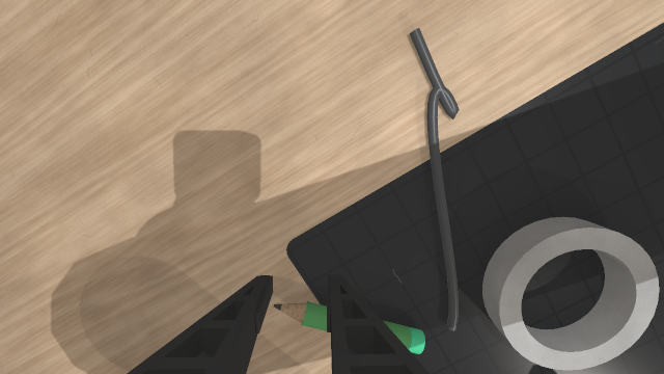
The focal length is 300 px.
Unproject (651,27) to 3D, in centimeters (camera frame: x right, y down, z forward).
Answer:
(20.4, -10.2, 19.2)

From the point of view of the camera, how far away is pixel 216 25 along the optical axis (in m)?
0.20

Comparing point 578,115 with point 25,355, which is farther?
point 25,355

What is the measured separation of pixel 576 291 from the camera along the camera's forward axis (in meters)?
0.23

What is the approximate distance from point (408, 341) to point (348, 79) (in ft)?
0.62

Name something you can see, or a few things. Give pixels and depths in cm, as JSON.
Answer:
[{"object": "marker", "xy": [317, 320], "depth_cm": 21.5}]

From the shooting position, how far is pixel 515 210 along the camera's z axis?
0.705 feet

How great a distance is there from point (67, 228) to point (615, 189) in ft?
1.30

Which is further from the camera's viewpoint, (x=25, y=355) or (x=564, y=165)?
(x=25, y=355)

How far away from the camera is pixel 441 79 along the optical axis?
19.4 centimetres

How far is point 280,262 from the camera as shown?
225 millimetres

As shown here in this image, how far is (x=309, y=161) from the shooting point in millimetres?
211

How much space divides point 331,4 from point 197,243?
0.623 ft

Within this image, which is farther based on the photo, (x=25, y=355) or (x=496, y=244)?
(x=25, y=355)

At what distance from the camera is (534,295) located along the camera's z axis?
0.745ft

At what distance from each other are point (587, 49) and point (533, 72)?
3.6cm

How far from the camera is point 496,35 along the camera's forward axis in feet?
0.64

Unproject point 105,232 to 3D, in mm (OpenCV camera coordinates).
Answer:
(-168, 34, 222)
